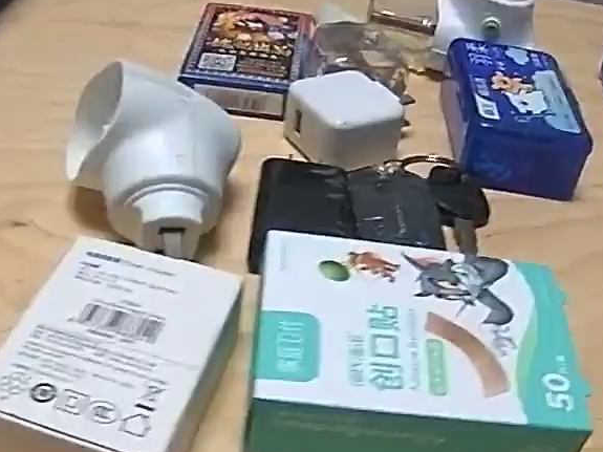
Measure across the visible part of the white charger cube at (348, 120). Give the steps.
Real span ~ 5.4 cm
Endpoints: (283, 120), (405, 120)
Span in the image = 405 - 283 = 122 px
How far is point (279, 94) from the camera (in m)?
0.353
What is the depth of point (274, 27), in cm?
39.4
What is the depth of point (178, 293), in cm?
23.8
